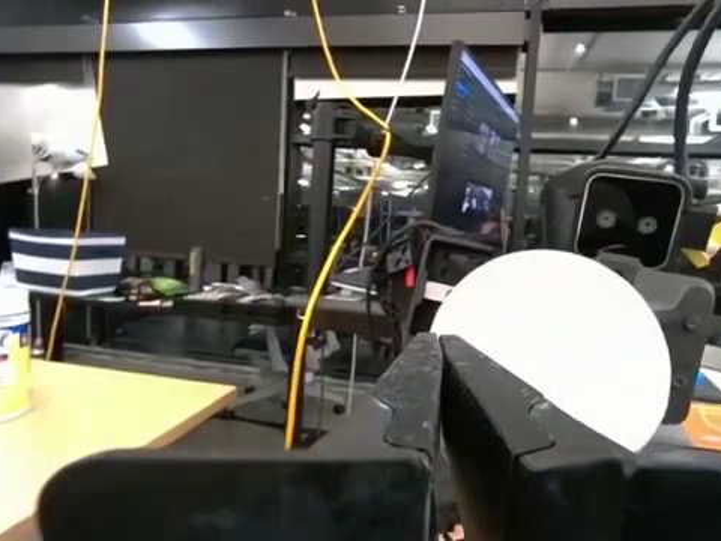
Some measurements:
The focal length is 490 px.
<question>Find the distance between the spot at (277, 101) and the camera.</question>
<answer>287 cm.</answer>
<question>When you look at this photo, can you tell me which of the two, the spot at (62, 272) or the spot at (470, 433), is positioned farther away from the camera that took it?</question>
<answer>The spot at (62, 272).</answer>
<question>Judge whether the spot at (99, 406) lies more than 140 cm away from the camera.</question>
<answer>No.</answer>
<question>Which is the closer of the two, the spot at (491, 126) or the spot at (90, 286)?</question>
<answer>The spot at (491, 126).</answer>
